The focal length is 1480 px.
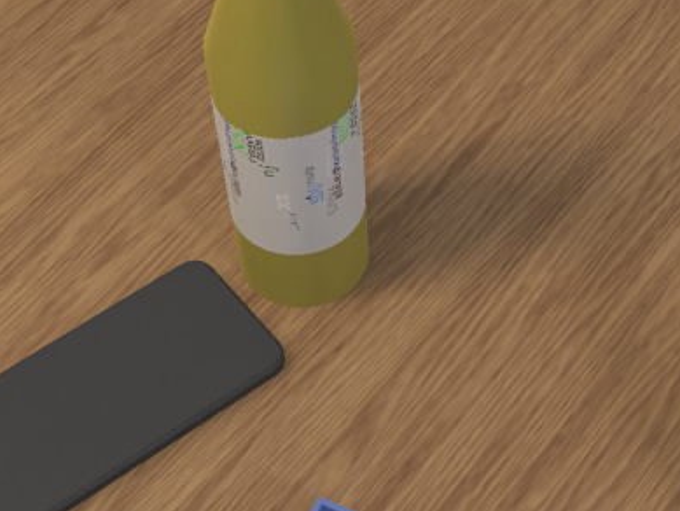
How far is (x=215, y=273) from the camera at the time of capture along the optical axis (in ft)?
2.234

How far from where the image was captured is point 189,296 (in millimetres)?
673

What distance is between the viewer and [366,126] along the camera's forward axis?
74.1 cm

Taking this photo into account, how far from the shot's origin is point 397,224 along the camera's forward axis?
703mm

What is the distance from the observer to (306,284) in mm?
662
